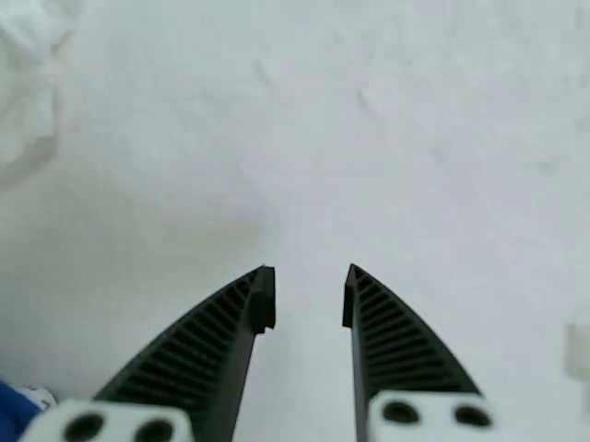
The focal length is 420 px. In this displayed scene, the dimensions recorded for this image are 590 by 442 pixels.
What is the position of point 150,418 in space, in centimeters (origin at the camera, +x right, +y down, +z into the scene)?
(-2.5, 3.4, 7.2)

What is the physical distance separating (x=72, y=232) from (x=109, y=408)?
0.425ft

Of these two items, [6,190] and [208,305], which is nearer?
[208,305]

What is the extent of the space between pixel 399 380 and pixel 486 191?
10.3 centimetres

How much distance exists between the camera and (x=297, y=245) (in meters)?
0.171

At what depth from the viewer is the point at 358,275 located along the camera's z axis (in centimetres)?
12.6

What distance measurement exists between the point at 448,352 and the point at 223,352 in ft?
0.164

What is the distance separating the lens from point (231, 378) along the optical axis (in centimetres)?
9.6

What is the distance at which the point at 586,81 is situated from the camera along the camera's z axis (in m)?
0.153

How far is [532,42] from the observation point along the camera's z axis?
0.154 meters

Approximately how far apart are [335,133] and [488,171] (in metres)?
0.060

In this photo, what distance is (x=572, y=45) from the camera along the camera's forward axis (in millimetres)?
152

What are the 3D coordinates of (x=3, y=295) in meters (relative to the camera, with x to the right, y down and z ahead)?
(-0.132, 0.033, 0.189)

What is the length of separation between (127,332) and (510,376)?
160 millimetres

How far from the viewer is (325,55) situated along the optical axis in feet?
0.534

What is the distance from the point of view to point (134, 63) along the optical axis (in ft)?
0.565

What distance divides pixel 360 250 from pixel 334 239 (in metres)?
0.012

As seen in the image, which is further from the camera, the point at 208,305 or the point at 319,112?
the point at 319,112

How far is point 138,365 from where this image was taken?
88 mm

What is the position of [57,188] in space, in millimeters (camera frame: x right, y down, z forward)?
(-103, -14, 181)

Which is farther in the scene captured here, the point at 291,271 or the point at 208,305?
the point at 291,271
